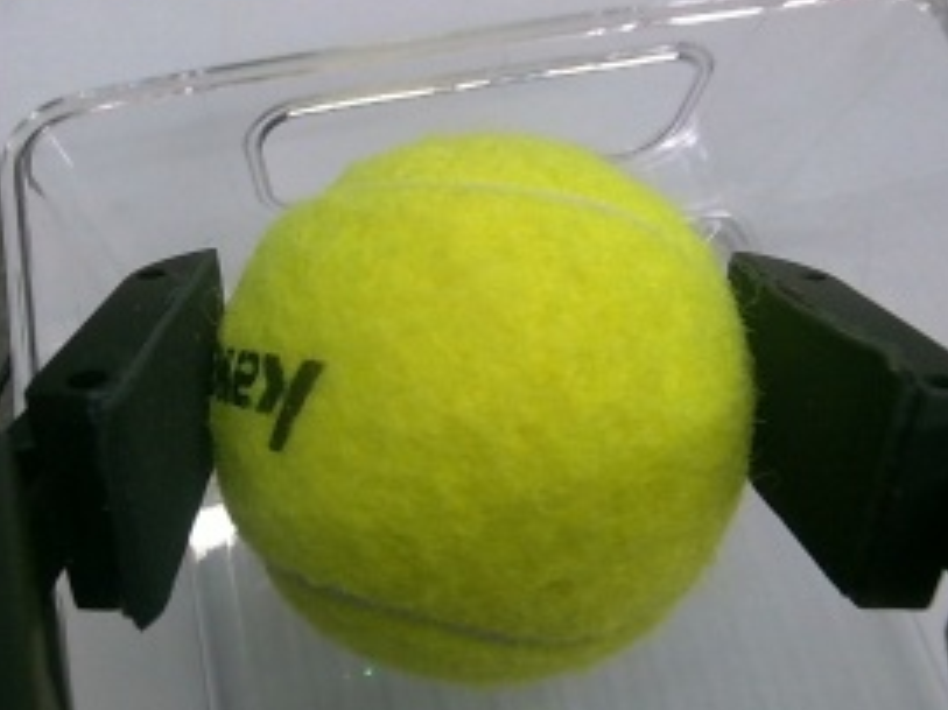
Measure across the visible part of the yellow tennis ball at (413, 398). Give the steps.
Actual size ≈ 6.4 cm
Opposite edges: (219, 374), (747, 440)
Apparent size = sqrt((747 - 219)^2 + (440 - 374)^2) = 532 px
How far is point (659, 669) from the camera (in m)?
0.16
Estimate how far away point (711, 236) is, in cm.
19.6
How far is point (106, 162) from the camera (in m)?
0.13
